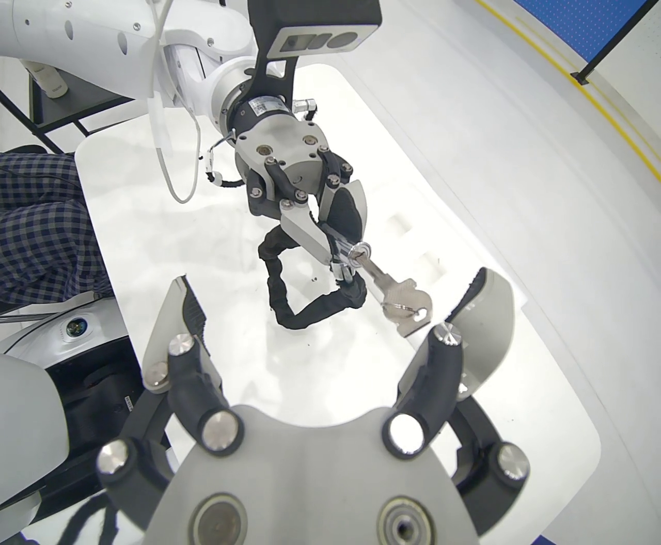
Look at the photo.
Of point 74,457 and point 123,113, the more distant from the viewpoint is point 123,113.
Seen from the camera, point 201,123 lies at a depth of 0.50 meters.
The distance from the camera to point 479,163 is 1.34 meters.
